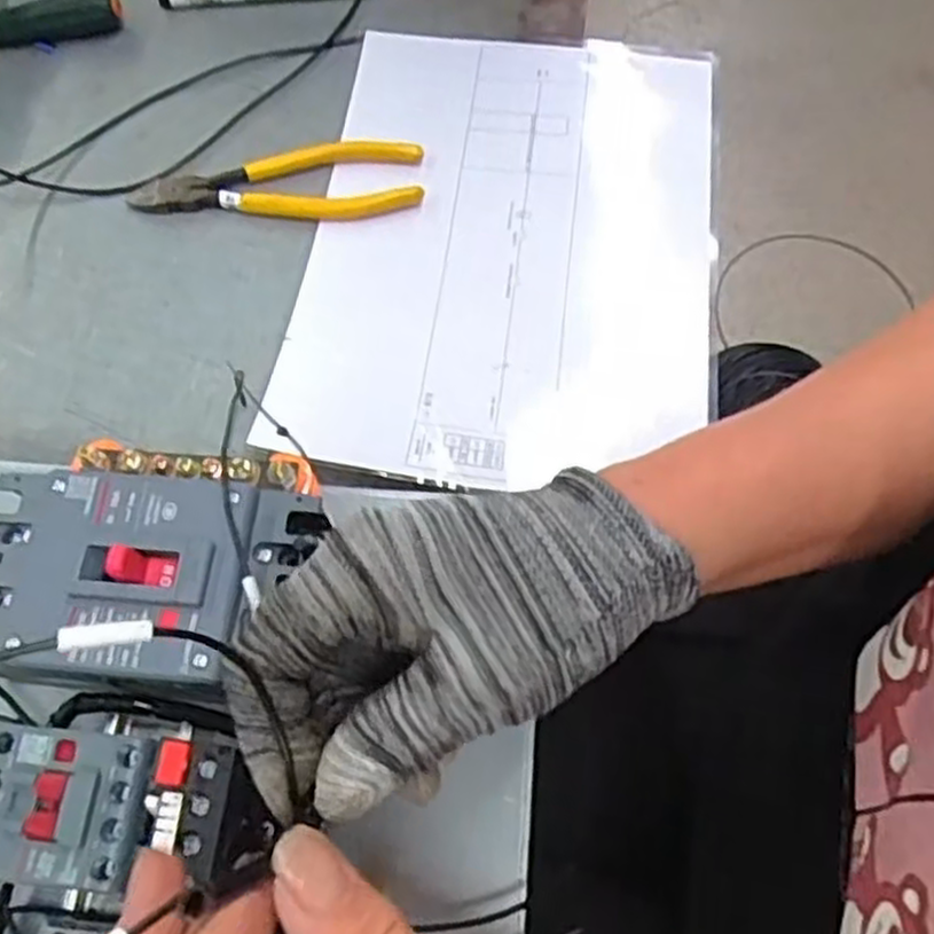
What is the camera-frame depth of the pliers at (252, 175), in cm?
49.0
